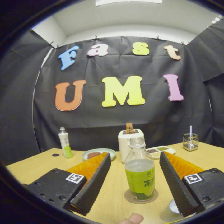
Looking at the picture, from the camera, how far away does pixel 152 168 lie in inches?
6.32

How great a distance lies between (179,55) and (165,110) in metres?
0.851

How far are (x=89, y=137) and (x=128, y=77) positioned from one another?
630mm

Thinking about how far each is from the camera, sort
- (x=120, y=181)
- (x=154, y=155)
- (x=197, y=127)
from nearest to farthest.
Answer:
(x=120, y=181) < (x=154, y=155) < (x=197, y=127)

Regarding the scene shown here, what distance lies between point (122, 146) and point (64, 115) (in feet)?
1.943

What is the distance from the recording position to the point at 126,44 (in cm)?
87.1

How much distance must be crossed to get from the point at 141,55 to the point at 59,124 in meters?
1.055

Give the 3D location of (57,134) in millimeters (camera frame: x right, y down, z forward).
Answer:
(-490, 213, 749)

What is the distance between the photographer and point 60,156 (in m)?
0.548

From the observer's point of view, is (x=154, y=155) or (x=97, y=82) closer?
(x=154, y=155)

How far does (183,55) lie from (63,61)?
55.02 inches

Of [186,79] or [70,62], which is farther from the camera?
[70,62]

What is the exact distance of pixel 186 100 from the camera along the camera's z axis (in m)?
0.705

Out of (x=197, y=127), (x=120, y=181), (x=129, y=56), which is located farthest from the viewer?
(x=129, y=56)

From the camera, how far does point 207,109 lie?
640 millimetres

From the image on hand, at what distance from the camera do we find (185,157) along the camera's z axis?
12.98 inches

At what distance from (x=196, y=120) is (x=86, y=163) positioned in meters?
0.947

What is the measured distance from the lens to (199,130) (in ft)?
2.076

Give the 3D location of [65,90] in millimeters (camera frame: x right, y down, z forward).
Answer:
(-434, -221, 820)

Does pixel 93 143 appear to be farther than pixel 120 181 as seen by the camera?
Yes

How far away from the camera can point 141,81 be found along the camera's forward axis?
30.63 inches

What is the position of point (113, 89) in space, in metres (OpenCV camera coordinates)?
(0.003, -0.208, 0.787)

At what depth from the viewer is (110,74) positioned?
0.813 m
